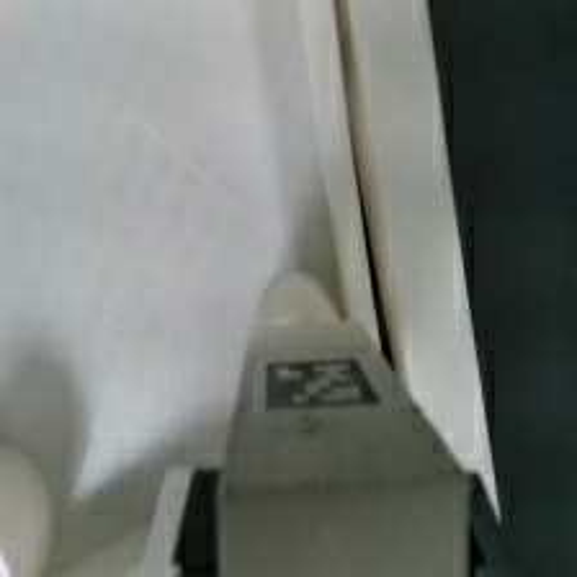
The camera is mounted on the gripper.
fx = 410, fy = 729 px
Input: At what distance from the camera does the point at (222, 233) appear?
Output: 14.1 cm
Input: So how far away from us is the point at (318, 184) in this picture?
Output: 14.0 cm
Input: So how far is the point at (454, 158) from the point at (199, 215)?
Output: 9.0 cm
